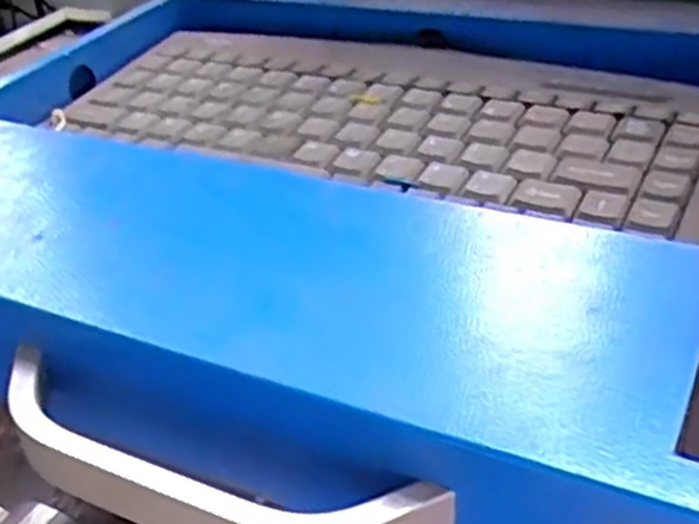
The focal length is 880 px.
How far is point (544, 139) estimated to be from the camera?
0.352m

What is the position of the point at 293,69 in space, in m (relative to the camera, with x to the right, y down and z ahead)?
(-0.027, -0.093, 0.422)

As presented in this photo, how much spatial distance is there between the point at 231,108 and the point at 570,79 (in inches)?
5.98

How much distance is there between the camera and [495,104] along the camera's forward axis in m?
0.379

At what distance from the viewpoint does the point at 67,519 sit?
1.642ft

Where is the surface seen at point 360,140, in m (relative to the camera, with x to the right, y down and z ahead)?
(0.005, -0.050, 0.364)

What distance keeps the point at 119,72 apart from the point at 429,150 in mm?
182

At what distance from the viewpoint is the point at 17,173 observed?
31.5cm

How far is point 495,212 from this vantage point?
310 mm

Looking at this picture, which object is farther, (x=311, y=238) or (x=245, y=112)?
(x=245, y=112)

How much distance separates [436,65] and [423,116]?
0.052 m

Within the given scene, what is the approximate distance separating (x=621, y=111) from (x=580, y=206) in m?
0.072

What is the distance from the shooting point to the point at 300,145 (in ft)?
1.199

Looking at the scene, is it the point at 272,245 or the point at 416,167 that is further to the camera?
the point at 416,167

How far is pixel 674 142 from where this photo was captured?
1.120ft

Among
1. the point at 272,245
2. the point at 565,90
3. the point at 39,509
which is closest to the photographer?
the point at 272,245

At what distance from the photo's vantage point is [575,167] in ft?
1.098

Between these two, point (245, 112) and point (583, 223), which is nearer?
point (583, 223)

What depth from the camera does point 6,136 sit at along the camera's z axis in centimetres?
34.7

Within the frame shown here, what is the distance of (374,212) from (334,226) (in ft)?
0.056

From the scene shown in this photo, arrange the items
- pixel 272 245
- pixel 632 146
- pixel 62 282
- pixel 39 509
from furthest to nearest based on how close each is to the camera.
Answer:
pixel 39 509 → pixel 632 146 → pixel 272 245 → pixel 62 282

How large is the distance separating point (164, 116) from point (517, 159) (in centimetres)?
16.2

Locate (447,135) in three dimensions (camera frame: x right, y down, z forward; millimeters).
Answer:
(40, -52, 363)
